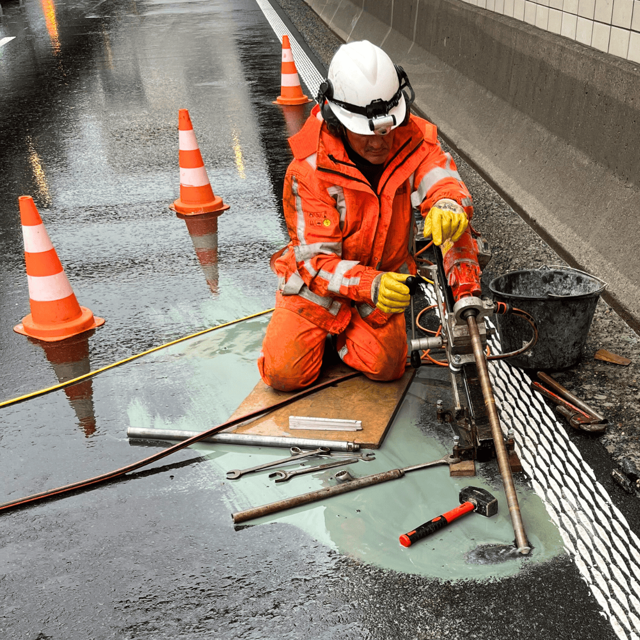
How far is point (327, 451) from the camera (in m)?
3.250
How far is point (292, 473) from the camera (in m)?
3.152
